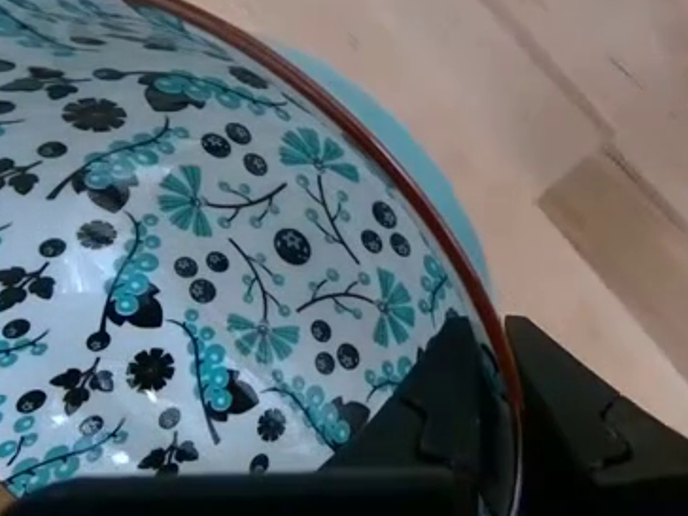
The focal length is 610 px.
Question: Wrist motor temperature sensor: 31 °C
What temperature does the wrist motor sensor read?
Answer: 31 °C

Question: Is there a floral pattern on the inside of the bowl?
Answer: Yes, the inside of the bowl is decorated with flowers.

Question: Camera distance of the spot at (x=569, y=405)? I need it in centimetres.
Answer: 6.9

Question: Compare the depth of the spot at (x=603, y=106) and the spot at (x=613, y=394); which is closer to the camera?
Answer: spot at (x=613, y=394)

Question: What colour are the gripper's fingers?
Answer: The gripper's fingers are black.

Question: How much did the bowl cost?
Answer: The photo can't tell me that.

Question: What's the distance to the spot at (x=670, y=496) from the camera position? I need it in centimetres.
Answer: 4.0

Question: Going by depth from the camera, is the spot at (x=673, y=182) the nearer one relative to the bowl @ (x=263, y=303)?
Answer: No.

